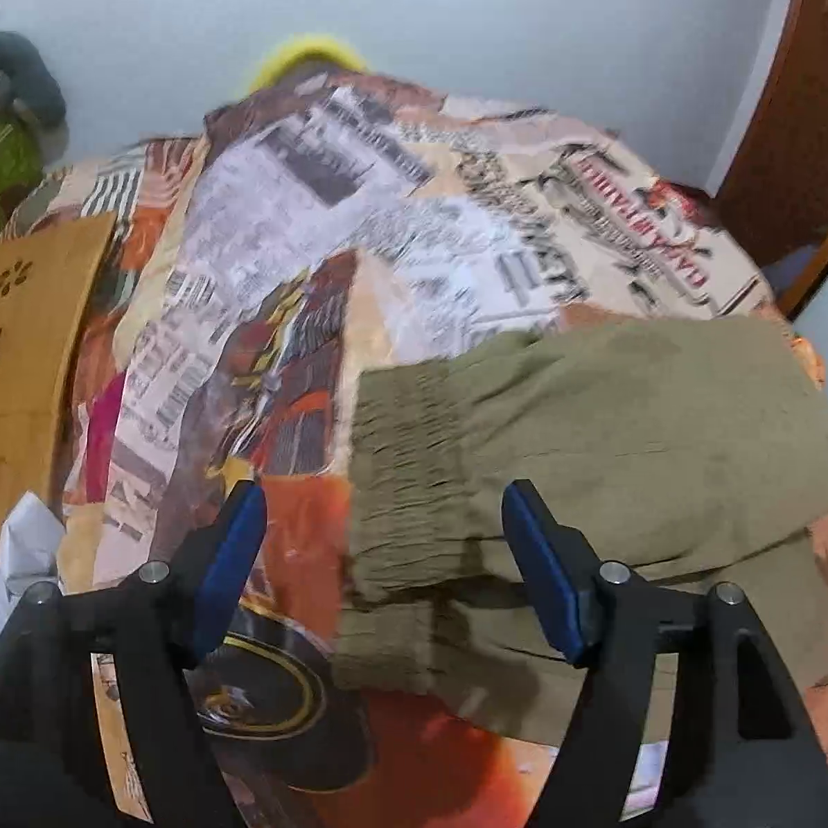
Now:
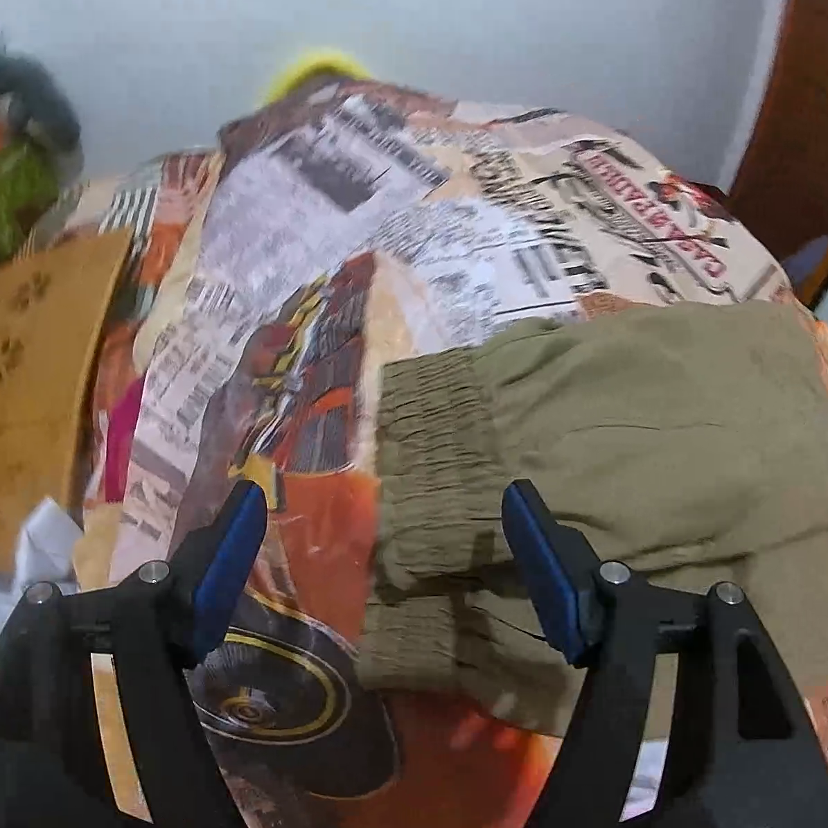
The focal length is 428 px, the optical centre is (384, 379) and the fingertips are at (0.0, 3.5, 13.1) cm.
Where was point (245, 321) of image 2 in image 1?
[225, 318]
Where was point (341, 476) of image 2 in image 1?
[317, 480]
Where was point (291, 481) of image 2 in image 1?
[268, 484]
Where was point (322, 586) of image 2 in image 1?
[298, 589]
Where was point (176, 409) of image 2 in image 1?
[155, 408]
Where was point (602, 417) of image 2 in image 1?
[574, 439]
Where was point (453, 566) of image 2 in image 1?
[421, 581]
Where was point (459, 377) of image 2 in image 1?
[432, 392]
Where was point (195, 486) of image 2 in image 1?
[176, 486]
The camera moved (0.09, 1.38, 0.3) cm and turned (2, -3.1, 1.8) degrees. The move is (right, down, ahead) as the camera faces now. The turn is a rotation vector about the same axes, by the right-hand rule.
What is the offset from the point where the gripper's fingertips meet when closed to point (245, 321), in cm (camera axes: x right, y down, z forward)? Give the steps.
Same point in image 1: (225, 318)
Lens distortion: small
With the camera's turn undone = (225, 318) rotated by (-2, 3.1, -1.8) degrees = (250, 339)
Parallax in y = 339 - 321 = 18 px
Pixels from centre = 339 - 379 = -40 px
Depth = (focal length · move down - pixels from centre · move ahead) / parallax = (428 · 1.38 - (-40) · 0.3) / 18 = (590.64 - (-12)) / 18 = 602.64 / 18 = 33.5 cm
Right of the camera ≈ -11.4 cm
Down from the camera ≈ -4.7 cm
From the fingertips = (right, down, depth) - fingertips = (-11.4, -4.7, 33.5) - (0.0, 3.5, 13.1) = (-11.4, -8.2, 20.4) cm
Between the fingers? no
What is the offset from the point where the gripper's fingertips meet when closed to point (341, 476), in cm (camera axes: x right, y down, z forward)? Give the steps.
Same point in image 1: (317, 480)
Lens distortion: small
With the camera's turn undone = (317, 480) rotated by (-2, 3.1, -1.8) degrees = (343, 497)
Parallax in y = 497 - 476 = 21 px
Pixels from centre = 497 - 379 = 118 px
Depth = (focal length · move down - pixels from centre · move ahead) / parallax = (428 · 1.38 - 118 · 0.3) / 21 = (590.64 - 35.4) / 21 = 555.24 / 21 = 26.4 cm
Right of the camera ≈ -2.8 cm
Down from the camera ≈ 6.2 cm
From the fingertips = (right, down, depth) - fingertips = (-2.8, 6.2, 26.4) - (0.0, 3.5, 13.1) = (-2.8, 2.7, 13.3) cm
Between the fingers? no
